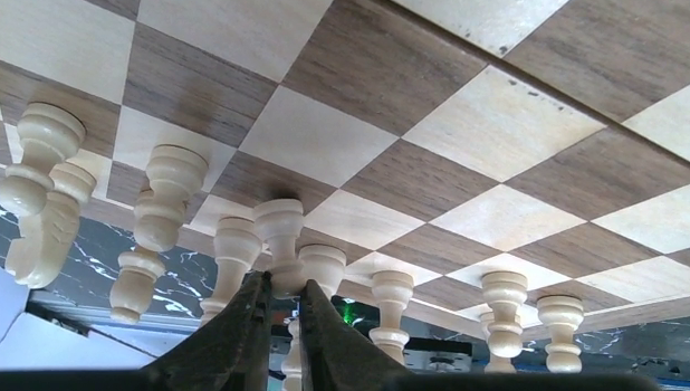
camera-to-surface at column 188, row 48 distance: 96 mm
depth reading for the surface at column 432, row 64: 94 mm
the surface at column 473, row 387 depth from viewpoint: 33 mm
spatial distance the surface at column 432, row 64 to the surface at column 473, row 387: 72 mm
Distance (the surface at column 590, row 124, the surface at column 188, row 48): 83 mm
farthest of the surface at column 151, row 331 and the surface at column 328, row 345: the surface at column 151, row 331
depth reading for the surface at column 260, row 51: 95 mm
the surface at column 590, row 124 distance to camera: 104 mm
